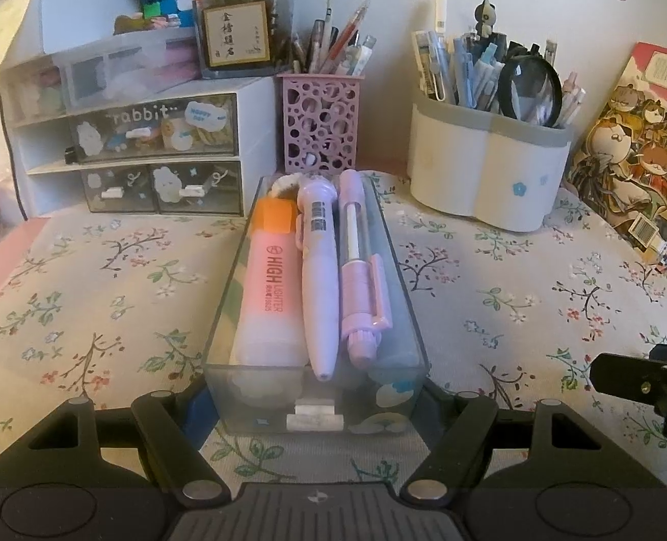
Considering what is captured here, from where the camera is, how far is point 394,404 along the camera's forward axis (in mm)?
118

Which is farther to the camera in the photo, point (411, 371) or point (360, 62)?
point (360, 62)

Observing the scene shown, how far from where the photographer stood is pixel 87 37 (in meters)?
0.200

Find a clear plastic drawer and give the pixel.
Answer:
[412, 338]

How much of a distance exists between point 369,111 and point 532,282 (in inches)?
9.56

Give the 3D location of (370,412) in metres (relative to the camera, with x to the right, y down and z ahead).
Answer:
(0.012, 0.047, 0.119)

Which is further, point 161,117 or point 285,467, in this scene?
point 161,117

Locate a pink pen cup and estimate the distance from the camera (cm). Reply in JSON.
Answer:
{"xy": [321, 121], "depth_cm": 32.5}

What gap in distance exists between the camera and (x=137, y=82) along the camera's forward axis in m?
0.222

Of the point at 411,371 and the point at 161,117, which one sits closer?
the point at 411,371

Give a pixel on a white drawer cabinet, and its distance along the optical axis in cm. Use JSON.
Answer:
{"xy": [134, 150], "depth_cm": 24.8}

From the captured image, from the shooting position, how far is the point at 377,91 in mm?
357

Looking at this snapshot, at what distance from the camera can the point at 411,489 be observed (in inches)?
2.29

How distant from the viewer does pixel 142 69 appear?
0.731 ft

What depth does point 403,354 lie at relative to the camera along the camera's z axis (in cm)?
11.2

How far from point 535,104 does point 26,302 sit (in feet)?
1.276

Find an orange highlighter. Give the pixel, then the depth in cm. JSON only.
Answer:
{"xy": [267, 277], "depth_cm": 14.1}

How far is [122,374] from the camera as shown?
152 millimetres

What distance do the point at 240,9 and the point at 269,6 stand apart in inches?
0.94

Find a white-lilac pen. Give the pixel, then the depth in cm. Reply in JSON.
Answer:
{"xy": [318, 262], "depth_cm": 13.7}

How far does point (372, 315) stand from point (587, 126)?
40.9 centimetres

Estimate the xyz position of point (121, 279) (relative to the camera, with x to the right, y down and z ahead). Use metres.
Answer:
(-0.130, 0.004, 0.209)

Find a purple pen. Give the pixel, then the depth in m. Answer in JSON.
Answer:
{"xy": [361, 283], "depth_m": 0.129}
